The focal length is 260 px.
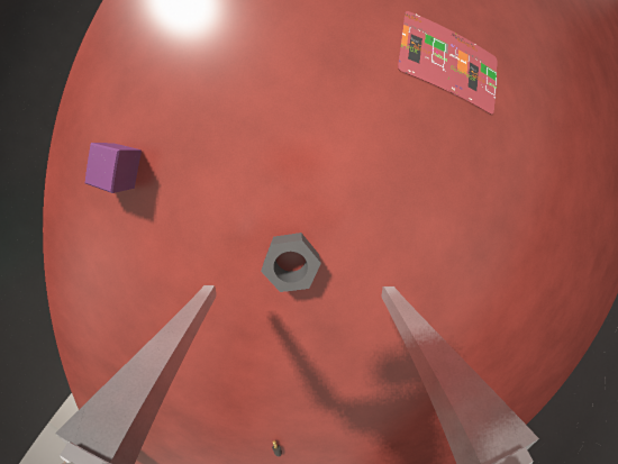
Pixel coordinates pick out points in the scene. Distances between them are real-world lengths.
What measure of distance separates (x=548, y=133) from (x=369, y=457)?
449 mm

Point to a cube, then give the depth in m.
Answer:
(112, 166), 0.119 m

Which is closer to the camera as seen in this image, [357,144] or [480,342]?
[357,144]

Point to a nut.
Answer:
(293, 276)

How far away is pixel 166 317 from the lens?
18.0 centimetres

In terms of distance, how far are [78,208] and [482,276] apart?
1.142 feet

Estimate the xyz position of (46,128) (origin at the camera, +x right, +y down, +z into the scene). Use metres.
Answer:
(-0.497, -0.200, 0.271)

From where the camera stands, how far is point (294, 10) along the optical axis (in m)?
0.124

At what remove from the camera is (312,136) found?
0.149 m

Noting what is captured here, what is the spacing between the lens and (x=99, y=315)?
0.178m

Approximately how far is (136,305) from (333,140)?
0.660ft

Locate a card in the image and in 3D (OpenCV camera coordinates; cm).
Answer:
(447,61), at (10.2, -12.1, 13.6)

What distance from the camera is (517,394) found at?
25.5 centimetres

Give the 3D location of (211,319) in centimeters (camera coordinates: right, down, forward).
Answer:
(-7.5, 6.9, 18.1)

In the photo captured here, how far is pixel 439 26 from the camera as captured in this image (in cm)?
12.8

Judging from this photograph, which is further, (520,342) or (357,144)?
(520,342)

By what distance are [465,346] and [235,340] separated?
218mm

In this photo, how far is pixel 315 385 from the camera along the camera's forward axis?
0.205 meters

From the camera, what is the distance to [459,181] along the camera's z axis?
0.161m

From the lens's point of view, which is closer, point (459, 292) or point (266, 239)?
point (266, 239)
